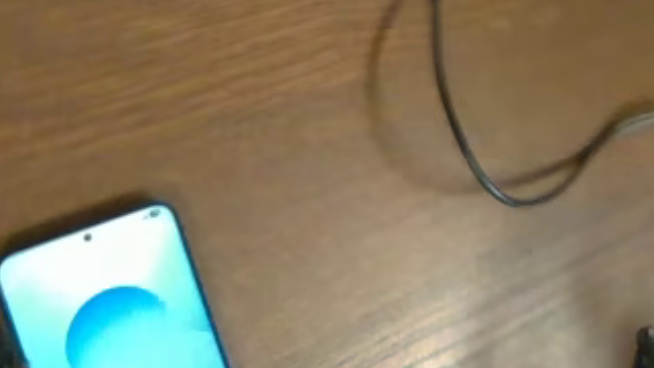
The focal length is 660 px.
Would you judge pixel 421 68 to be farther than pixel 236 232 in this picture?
Yes

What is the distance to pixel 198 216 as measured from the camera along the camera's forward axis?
30.5 centimetres

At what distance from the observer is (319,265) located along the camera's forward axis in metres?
0.329

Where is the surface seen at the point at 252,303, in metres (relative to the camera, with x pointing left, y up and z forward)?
(0.034, -0.055, 0.313)

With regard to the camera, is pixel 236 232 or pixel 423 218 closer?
pixel 236 232

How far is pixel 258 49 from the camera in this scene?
325 millimetres

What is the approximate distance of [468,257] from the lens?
0.367 meters

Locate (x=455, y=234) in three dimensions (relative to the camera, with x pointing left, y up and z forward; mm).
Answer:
(-71, -27, 365)

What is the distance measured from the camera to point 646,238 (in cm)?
43.0

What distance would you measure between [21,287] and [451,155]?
22.4 centimetres

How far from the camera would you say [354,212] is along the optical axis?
340 millimetres

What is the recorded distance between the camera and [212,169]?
31.0 centimetres

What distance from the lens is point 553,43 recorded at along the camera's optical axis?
16.16 inches

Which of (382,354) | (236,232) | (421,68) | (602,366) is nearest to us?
(236,232)

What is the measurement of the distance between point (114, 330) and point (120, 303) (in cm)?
1.1

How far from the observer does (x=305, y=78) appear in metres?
0.334

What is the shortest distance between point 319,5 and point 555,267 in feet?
0.679

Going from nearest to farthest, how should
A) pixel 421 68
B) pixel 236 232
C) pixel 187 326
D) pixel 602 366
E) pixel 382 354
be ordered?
pixel 187 326
pixel 236 232
pixel 382 354
pixel 421 68
pixel 602 366

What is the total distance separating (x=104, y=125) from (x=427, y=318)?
18.9cm

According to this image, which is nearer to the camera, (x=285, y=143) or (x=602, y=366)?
(x=285, y=143)

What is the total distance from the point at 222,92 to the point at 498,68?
0.562 feet

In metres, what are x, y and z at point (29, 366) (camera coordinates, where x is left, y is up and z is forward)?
(0.117, -0.072, 0.267)

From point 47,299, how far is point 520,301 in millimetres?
250
